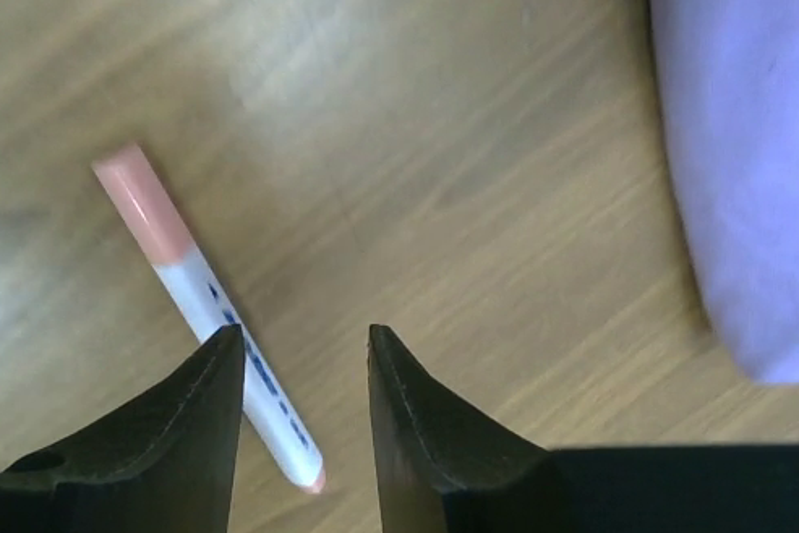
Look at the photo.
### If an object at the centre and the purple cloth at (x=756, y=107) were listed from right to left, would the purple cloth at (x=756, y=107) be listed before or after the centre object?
before

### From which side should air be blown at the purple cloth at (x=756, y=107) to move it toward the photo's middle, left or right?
right

